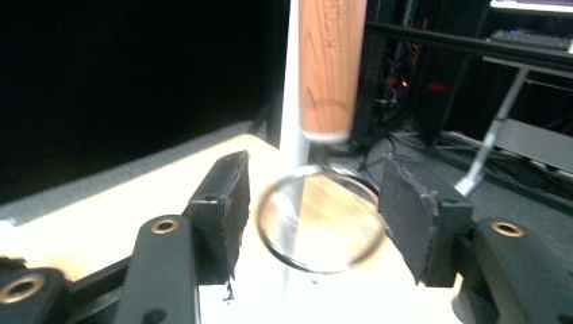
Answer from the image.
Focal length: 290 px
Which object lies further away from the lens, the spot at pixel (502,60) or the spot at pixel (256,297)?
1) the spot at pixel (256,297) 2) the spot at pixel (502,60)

2

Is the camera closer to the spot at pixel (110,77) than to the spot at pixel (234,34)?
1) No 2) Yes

2

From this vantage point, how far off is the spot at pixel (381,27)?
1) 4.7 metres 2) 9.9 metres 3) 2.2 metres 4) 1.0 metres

4

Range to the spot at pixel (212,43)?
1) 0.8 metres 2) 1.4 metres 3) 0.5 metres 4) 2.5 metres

2

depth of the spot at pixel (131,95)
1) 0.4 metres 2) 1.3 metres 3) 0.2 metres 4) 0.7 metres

2

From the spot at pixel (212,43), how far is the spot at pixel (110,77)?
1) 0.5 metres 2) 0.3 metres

1

